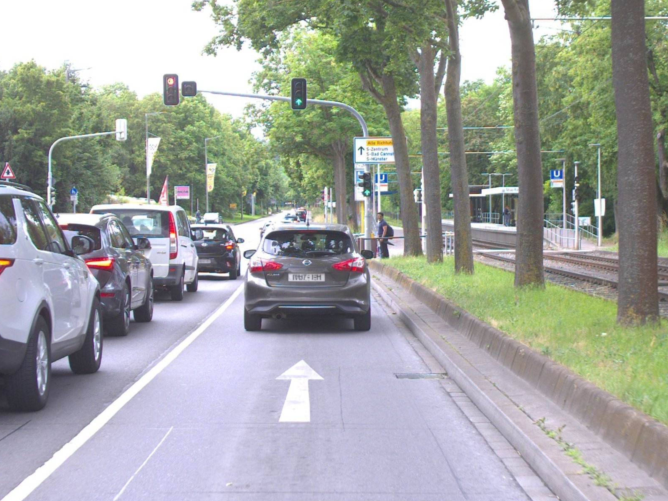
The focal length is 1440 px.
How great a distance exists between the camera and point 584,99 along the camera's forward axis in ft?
258

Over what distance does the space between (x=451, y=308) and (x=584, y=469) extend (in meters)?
12.9

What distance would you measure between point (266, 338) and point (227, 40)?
1990 cm

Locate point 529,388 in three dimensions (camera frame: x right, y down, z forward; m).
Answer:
(1.61, 1.14, 11.89)

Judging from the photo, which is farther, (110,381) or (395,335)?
(395,335)

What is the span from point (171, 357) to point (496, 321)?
3745 millimetres

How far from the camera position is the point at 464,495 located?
809 centimetres

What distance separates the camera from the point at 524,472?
350 inches

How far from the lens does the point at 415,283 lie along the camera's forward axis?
30089 mm

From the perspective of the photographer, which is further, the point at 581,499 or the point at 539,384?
the point at 539,384

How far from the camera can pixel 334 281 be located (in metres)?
19.0

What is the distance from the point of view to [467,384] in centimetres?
1350

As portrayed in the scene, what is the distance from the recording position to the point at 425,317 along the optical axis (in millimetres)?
21362

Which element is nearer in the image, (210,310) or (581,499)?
(581,499)

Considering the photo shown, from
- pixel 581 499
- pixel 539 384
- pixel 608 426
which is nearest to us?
pixel 581 499

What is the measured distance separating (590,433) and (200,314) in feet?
49.6

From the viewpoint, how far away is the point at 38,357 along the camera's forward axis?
1129 cm

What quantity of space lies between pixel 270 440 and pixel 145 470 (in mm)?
1382

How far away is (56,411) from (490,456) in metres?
3.93

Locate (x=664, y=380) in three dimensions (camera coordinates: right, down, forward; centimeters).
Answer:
(230, 90, 1000)

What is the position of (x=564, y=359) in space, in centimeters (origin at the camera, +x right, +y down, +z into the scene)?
(188, 88, 1170)

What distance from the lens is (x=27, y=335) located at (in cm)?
1105

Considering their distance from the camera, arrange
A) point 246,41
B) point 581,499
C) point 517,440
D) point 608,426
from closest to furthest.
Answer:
point 581,499 → point 608,426 → point 517,440 → point 246,41
